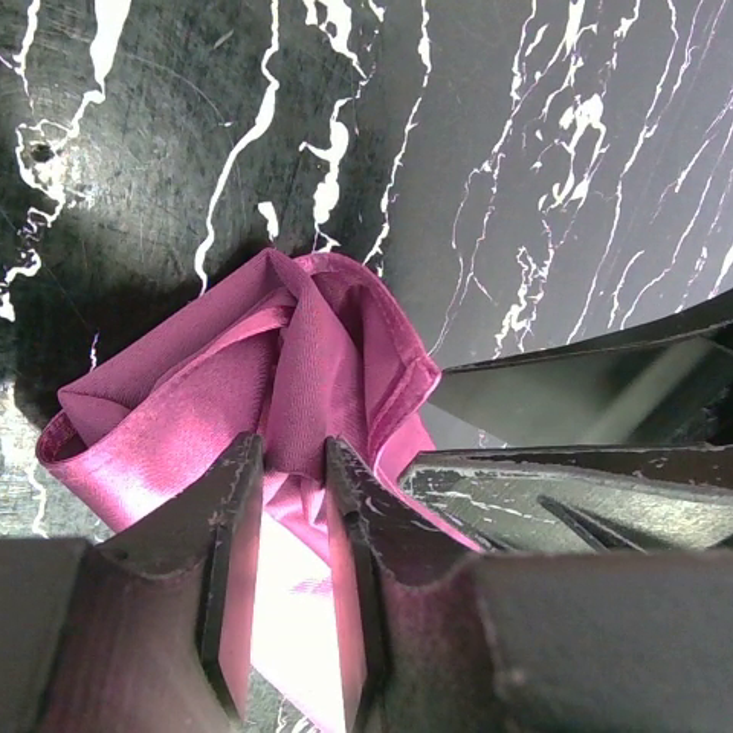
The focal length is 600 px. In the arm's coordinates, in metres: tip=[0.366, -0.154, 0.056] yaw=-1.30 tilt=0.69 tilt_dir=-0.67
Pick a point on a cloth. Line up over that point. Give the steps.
Cloth: pixel (297, 351)
Where the gripper would land: (296, 449)
Offset right in the image ≈ 0.007 m
Offset up in the image ≈ 0.022 m
Image right, in the arm's axes = (cos(yaw), sin(yaw)) = (cos(-1.30), sin(-1.30)) = (0.267, -0.964)
Image up, in the arm's axes = (-sin(yaw), cos(yaw)) = (0.964, 0.267)
Move = offset right * image right + offset up * image up = 0.007 * (0.267, -0.964) + 0.022 * (0.964, 0.267) = (0.023, -0.001) m
Goal = tip + move = (0.366, -0.154) + (0.023, -0.001) = (0.389, -0.155) m
Distance to move = sqrt(0.023^2 + (-0.001)^2) = 0.023 m
Already lined up (within 0.02 m)? 0.023 >= 0.02, so no
